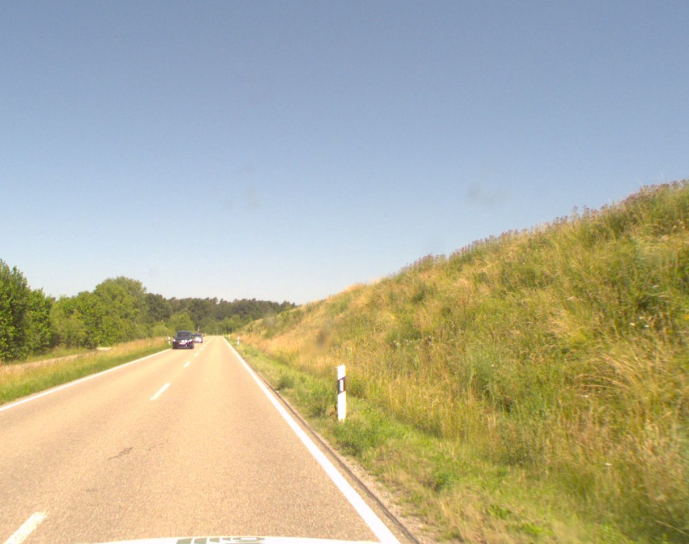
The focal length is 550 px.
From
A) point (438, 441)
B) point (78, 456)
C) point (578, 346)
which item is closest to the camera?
point (78, 456)

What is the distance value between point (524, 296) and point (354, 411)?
6843 mm

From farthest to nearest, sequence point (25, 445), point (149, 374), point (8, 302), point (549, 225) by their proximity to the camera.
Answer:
point (8, 302) > point (549, 225) > point (149, 374) > point (25, 445)

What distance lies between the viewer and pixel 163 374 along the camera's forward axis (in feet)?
59.7

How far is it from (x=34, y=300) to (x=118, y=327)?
1377 inches

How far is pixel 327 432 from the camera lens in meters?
8.11

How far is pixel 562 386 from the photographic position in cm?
884

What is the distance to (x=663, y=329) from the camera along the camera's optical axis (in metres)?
8.63

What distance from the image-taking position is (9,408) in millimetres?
9513

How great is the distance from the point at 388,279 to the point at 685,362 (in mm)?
26794

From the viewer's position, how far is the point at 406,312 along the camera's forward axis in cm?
1958

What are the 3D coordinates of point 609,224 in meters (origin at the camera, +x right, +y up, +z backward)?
(6.60, 1.12, -16.80)

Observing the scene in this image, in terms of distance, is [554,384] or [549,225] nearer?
[554,384]

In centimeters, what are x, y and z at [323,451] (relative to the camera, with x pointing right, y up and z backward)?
(-31, -221, -682)

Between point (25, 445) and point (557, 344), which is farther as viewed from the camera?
point (557, 344)

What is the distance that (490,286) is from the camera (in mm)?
17402

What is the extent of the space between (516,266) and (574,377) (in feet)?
32.8

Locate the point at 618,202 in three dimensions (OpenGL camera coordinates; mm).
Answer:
(7589, 1877, -18796)

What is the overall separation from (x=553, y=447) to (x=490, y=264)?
13375 mm

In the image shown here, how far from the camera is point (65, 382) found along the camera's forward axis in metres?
14.8

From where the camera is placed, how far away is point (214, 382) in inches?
621

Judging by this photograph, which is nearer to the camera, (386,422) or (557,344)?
(386,422)

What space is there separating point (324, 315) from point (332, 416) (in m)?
29.7
